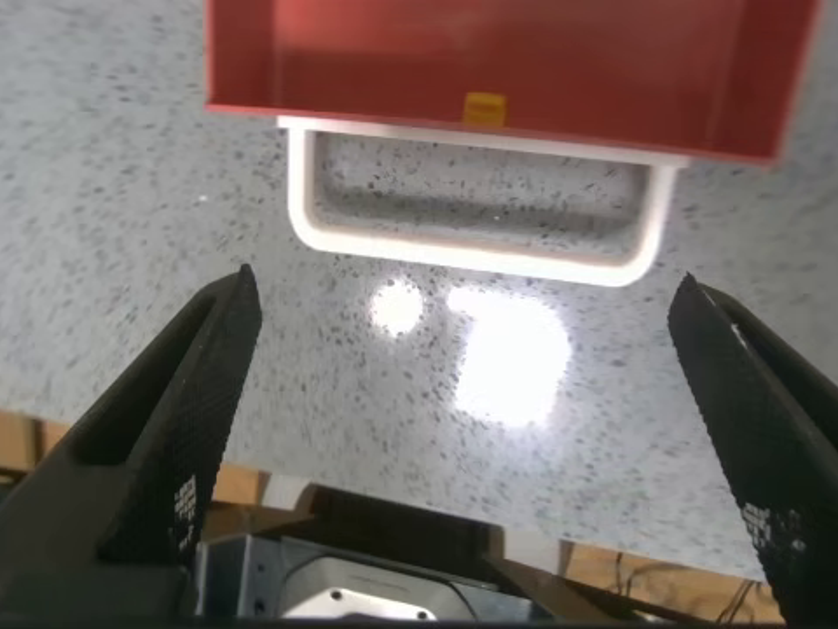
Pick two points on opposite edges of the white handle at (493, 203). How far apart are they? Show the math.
Physical size: about 14.8 cm
Endpoints: (289, 182), (664, 222)
Apparent size = sqrt((664 - 289)^2 + (222 - 182)^2) = 377 px
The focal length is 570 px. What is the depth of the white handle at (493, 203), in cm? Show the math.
Distance from the camera = focal length * physical size / apparent size = 570 * 14.8 / 377 = 22.4 cm
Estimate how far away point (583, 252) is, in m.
0.263
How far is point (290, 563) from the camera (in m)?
0.399
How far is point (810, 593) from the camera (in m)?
0.078
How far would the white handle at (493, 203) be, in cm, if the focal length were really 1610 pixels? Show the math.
Distance from the camera = focal length * physical size / apparent size = 1610 * 14.8 / 377 = 63.2 cm
